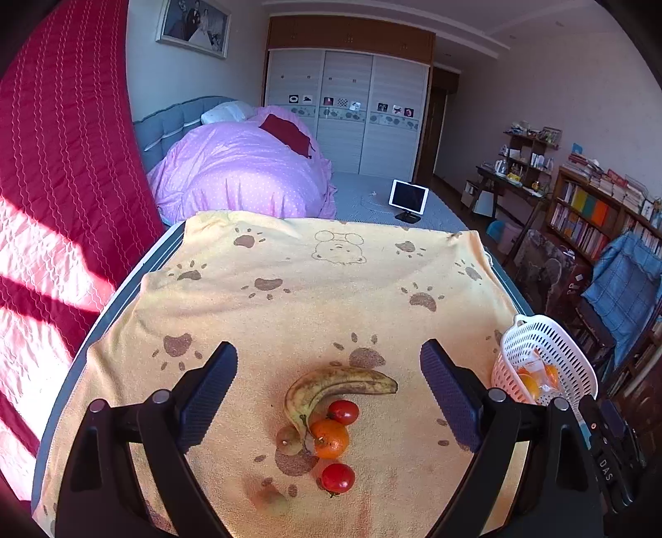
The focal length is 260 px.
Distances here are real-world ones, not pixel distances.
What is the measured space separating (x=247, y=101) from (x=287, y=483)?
3.497m

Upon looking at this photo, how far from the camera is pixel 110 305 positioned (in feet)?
1.010

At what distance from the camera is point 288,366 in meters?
0.276

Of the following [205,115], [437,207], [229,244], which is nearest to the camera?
[229,244]

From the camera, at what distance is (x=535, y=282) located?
4.923ft

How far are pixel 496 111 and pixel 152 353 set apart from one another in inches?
167.17

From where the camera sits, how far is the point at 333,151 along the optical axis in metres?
3.455

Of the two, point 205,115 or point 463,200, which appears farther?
point 463,200

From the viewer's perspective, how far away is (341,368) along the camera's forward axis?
0.839 ft

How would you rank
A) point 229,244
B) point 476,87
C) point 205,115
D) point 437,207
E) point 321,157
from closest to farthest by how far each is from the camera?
point 229,244
point 205,115
point 437,207
point 321,157
point 476,87

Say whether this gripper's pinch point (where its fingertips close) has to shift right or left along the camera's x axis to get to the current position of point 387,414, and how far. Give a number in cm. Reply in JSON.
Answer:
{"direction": "right", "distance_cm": 6.3}

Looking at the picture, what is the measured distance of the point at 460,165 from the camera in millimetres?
3755

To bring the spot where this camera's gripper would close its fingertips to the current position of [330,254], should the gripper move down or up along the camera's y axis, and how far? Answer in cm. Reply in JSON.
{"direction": "up", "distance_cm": 6.9}

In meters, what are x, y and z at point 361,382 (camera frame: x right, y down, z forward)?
(0.033, 0.112, 0.243)

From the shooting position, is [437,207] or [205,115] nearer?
[205,115]

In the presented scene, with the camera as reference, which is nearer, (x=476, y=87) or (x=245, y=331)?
(x=245, y=331)

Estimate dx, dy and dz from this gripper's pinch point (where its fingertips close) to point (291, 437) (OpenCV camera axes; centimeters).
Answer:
(-3.3, 11.1, 6.1)

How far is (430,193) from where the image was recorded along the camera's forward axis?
87.77 inches

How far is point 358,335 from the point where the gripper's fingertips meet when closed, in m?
0.201

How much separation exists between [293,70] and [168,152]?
2823 mm

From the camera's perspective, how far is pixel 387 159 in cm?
344.9

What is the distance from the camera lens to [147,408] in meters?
0.059

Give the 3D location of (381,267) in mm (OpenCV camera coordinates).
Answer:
(92, -9, 441)

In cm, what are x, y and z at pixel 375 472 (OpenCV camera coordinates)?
(4.5, 18.9, 18.4)

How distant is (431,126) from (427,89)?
202.4 centimetres

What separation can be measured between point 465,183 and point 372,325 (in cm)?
423.2

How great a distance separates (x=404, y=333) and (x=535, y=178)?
115.29 inches
